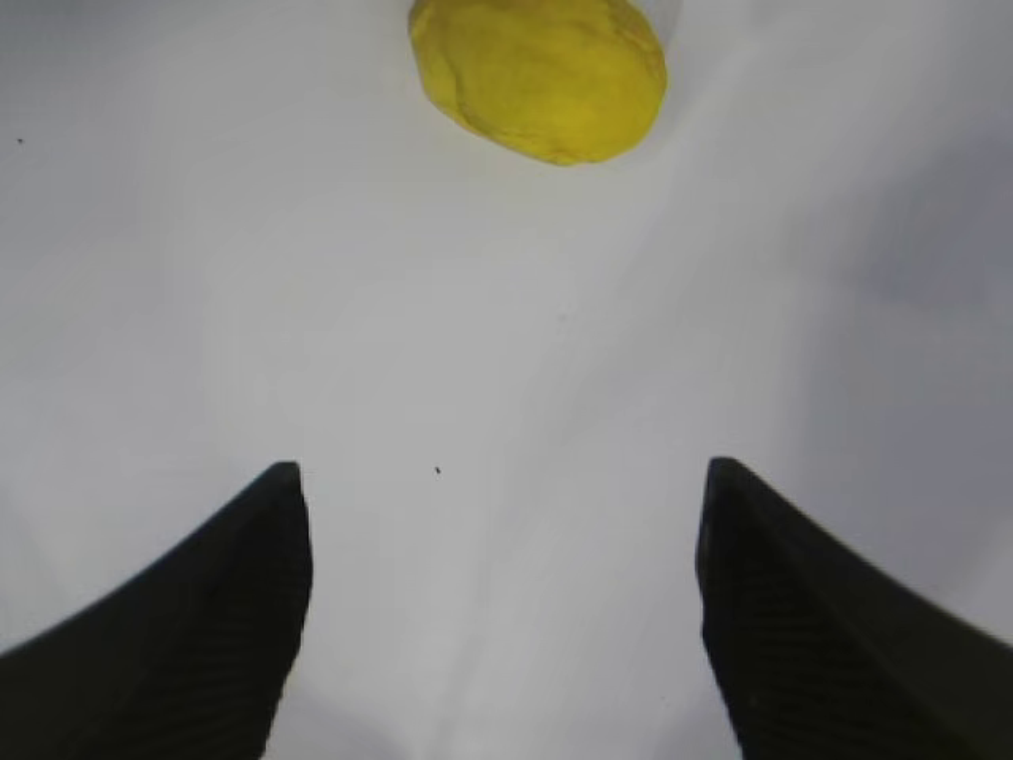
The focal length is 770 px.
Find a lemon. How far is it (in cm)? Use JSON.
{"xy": [537, 78], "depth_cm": 18.7}
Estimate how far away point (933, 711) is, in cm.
6.1
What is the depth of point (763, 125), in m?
0.246
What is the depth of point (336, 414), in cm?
25.1
